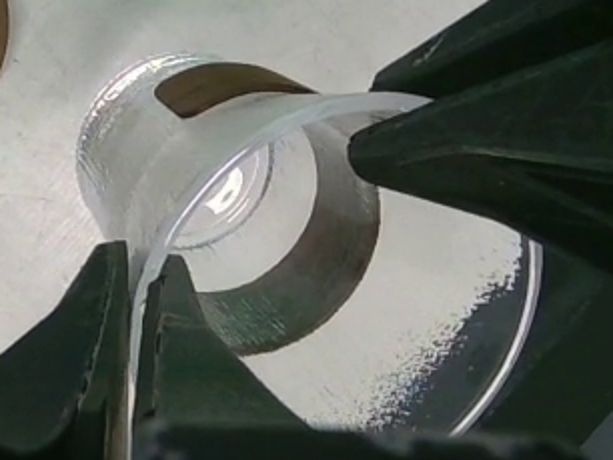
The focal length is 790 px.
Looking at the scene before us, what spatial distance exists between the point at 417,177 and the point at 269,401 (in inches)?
2.88

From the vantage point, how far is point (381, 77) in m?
0.153

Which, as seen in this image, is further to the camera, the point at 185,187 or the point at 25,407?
the point at 185,187

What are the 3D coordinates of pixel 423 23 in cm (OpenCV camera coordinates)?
(5.8, -10.4, 40.3)

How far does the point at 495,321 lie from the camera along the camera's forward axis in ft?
0.562

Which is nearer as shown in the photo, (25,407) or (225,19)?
(25,407)

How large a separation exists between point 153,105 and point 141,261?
7.3cm

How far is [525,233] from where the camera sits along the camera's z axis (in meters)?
0.148

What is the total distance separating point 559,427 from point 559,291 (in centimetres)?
8.9

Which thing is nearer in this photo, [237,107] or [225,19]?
[237,107]

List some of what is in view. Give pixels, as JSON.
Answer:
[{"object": "clear cup", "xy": [235, 199]}]

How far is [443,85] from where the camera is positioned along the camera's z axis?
0.462 feet

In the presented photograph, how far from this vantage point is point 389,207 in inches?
7.62

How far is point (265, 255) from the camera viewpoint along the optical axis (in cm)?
21.4

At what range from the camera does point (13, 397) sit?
7.7cm

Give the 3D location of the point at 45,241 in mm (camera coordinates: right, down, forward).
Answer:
(-122, 5, 357)

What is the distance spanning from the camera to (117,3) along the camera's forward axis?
0.339 m

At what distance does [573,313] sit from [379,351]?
1.101 feet
